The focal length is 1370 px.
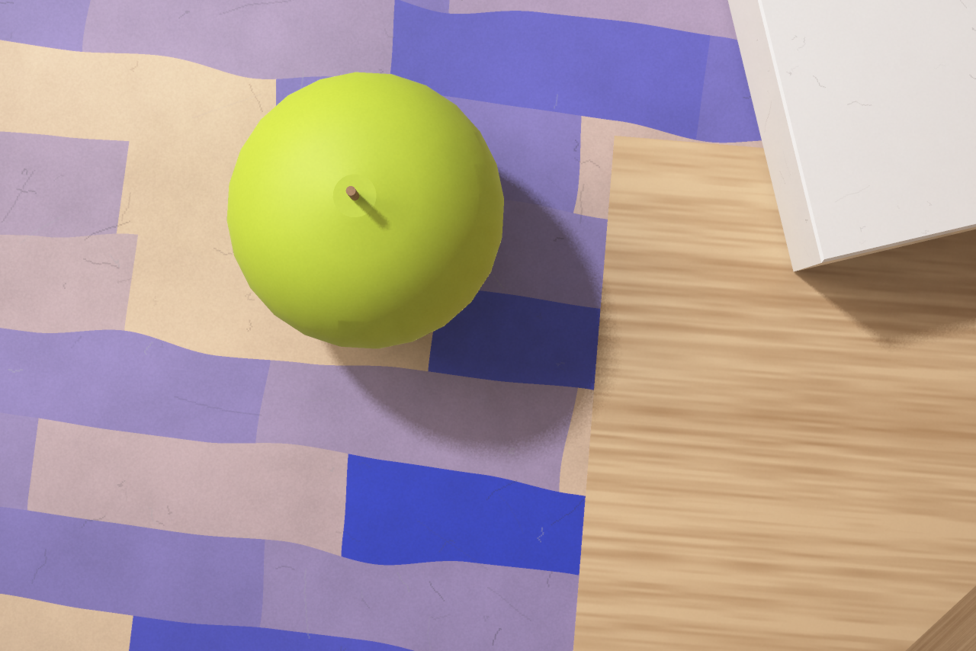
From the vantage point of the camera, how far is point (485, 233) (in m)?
0.381

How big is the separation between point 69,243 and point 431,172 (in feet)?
0.450

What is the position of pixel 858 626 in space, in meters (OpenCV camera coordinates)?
(0.117, 0.095, 0.431)

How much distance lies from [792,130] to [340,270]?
0.138 meters

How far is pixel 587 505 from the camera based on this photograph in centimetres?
43.3

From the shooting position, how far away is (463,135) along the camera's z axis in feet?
1.244

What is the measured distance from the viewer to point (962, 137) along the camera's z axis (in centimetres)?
39.8

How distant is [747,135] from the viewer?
17.19 inches

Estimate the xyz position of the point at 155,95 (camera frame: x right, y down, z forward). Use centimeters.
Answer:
(-10.6, -7.3, 43.7)

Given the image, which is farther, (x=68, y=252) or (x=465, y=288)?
(x=68, y=252)

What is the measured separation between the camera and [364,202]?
36.2 centimetres

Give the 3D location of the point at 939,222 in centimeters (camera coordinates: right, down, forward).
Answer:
(13.1, -3.0, 39.7)

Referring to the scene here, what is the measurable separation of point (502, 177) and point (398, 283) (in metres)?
0.082

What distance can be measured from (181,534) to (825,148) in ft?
0.754

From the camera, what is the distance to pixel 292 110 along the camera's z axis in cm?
37.5

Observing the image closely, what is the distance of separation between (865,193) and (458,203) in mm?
120

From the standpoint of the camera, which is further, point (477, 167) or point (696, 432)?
point (696, 432)

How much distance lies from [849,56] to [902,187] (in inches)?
1.61

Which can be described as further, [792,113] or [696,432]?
[696,432]

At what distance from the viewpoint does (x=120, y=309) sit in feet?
1.427

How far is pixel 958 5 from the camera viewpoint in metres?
0.399
